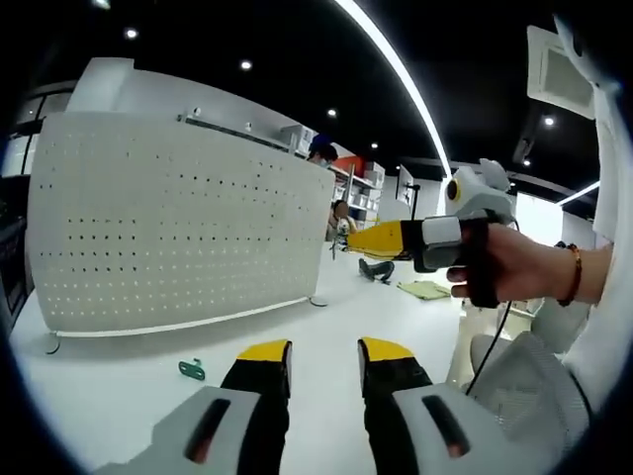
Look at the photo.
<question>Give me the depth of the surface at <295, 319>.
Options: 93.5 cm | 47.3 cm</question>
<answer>47.3 cm</answer>
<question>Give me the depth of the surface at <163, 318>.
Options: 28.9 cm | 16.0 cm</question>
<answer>28.9 cm</answer>
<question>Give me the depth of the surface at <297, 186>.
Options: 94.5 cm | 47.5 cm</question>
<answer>47.5 cm</answer>
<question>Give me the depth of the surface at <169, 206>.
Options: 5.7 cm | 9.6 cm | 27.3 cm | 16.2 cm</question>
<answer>27.3 cm</answer>
